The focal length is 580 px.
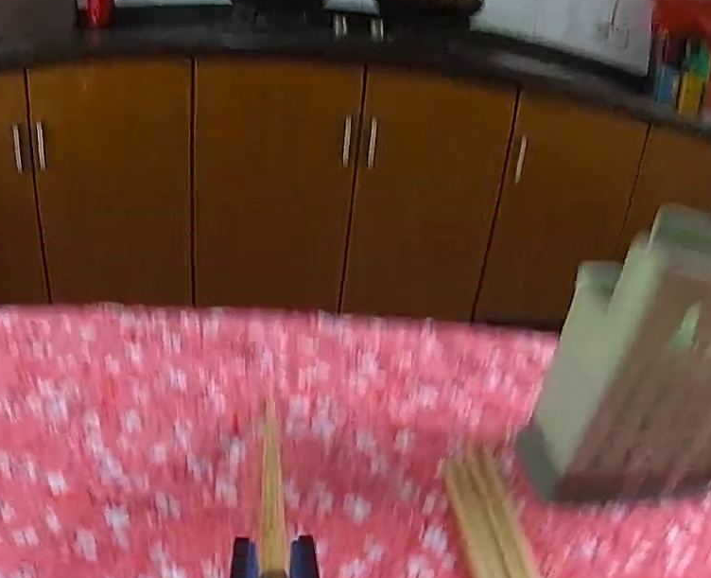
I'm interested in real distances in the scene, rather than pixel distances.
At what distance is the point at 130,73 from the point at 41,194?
1.203ft

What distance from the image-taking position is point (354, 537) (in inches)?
9.44

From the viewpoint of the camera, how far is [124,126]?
1.222 meters

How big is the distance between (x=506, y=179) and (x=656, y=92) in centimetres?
89.7

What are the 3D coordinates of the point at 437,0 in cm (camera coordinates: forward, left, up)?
(139.5, -23.3, 76.8)

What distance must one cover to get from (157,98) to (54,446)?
3.673 ft

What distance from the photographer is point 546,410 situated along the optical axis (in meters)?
0.290

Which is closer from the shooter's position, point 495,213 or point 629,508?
point 629,508

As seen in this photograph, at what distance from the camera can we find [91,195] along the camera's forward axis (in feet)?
4.194

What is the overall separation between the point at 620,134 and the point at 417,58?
0.597m

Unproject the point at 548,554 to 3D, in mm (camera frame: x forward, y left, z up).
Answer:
(246, -96, -120)

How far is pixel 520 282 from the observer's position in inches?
63.45

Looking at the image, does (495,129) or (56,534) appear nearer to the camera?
(56,534)

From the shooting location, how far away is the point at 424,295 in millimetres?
1587

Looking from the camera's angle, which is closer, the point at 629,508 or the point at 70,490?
the point at 70,490

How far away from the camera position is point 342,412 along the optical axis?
0.316 m

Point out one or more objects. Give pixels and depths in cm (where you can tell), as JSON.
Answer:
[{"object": "long pale wooden chopstick", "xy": [269, 479]}, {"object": "grey slotted utensil holder", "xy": [667, 374], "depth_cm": 24.1}]

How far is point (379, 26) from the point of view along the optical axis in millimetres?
1451
